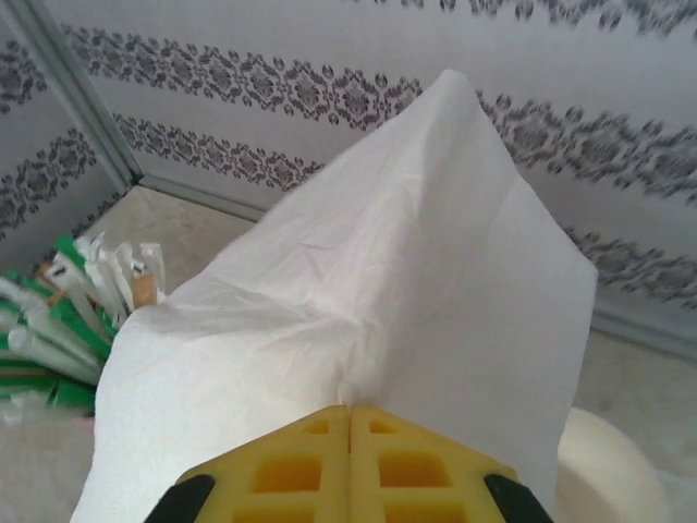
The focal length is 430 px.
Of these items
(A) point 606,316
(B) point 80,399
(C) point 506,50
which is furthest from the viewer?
(A) point 606,316

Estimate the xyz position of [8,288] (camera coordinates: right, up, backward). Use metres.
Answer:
(-0.247, -0.016, -0.307)

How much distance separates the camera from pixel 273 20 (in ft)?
1.389

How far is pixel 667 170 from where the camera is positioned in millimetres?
364

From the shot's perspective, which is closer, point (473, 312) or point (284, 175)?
point (473, 312)

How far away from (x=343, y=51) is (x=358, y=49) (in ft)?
0.058

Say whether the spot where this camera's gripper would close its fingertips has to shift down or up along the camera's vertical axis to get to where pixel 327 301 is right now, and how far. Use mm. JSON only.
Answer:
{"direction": "up", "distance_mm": 25}

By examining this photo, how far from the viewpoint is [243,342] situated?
11.9cm

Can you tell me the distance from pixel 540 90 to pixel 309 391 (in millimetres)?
357

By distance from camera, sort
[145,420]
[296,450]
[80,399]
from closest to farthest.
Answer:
[296,450] < [145,420] < [80,399]

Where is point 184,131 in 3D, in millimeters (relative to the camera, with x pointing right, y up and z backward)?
(-239, 196, -621)

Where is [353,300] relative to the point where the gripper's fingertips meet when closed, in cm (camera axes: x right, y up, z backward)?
(0.1, 2.6, -2.6)

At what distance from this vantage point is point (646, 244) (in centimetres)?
42.4

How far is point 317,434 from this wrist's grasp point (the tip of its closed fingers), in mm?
17

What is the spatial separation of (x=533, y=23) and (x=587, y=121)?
0.314 feet

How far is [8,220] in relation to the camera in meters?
0.618

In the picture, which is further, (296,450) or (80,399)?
(80,399)

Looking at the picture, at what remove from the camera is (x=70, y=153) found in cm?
66.9

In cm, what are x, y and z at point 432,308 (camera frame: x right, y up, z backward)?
(2.7, -1.4, -13.6)

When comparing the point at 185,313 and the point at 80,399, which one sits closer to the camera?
the point at 185,313

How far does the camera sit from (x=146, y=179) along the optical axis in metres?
0.750

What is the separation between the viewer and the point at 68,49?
1.938 feet

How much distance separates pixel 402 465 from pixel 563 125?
0.386 metres

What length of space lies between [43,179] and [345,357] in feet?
2.381

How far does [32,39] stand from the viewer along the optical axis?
0.567m

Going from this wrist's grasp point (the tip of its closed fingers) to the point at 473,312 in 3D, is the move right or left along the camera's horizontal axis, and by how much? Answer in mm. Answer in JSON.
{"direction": "right", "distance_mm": 42}

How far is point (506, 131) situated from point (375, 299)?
0.347 meters
